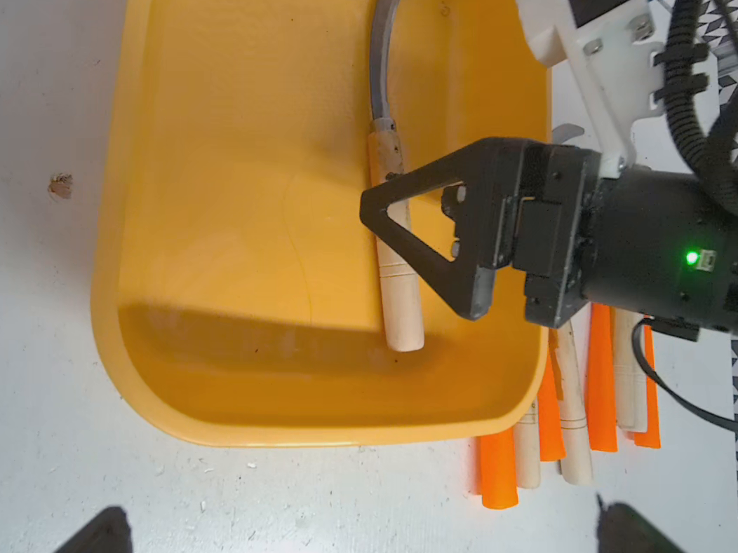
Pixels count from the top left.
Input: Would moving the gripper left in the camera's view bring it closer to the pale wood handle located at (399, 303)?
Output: no
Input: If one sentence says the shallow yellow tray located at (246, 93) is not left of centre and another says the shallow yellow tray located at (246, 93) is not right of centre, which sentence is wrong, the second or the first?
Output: the first
